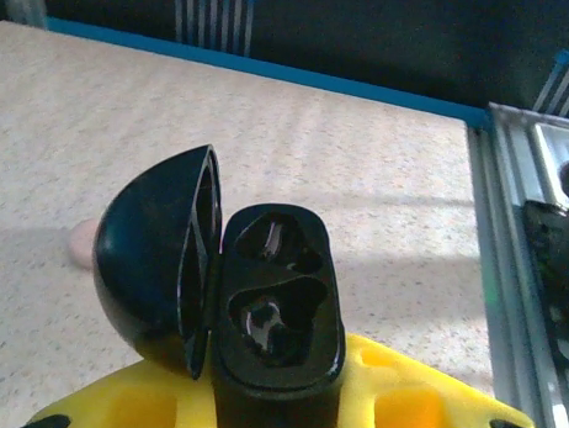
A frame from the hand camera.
true distance the spot at pixel (325, 130) to the spot at pixel (113, 211):
0.538 m
the open charging case near (271, 338) observed depth:
0.075 m
nearer of the spot at pixel (411, 42) and the spot at pixel (113, 211):
the spot at pixel (113, 211)
the spot at pixel (310, 86) depth estimate:
0.666 m
the spot at pixel (325, 130) vs the spot at pixel (558, 345) nearer:
the spot at pixel (558, 345)
